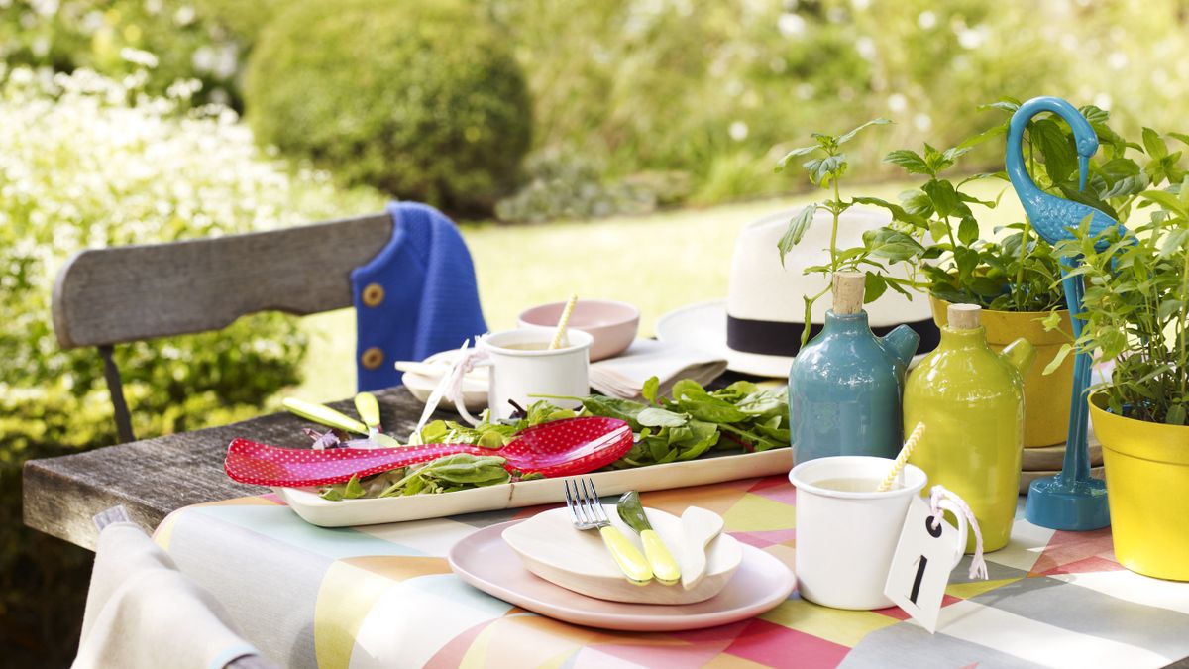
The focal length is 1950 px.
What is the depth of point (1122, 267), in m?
1.313
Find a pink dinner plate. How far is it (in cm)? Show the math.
Pixel: (617, 615)
Edges: (451, 568), (781, 602)
Span in pixels = √((781 - 451)² + (602 - 568)²) = 332 px
Real span ≈ 22.6 cm
Distance from the camera = focal length × real span / span in pixels = 1950 × 22.6 / 332 = 132.7 cm
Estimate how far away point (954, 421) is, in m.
1.385
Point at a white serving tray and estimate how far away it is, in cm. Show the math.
Pixel: (531, 492)
Edges: (289, 506), (792, 463)
Span in pixels = √((792 - 289)² + (506 - 463)²) = 505 px
Real span ≈ 39.1 cm
Distance from the camera = focal length × real span / span in pixels = 1950 × 39.1 / 505 = 151.0 cm
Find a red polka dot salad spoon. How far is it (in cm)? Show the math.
Pixel: (519, 456)
Edges: (224, 467), (630, 442)
Span in pixels = √((630 - 224)² + (467 - 442)²) = 407 px
Real span ≈ 32.2 cm
Distance from the camera = focal length × real span / span in pixels = 1950 × 32.2 / 407 = 154.3 cm
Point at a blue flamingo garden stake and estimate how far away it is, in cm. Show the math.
Pixel: (1054, 226)
Edges: (1051, 98), (1076, 526)
Span in pixels = √((1076 - 1051)² + (526 - 98)²) = 429 px
Real span ≈ 32.1 cm
Distance from the camera = focal length × real span / span in pixels = 1950 × 32.1 / 429 = 145.9 cm
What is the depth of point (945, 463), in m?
1.395
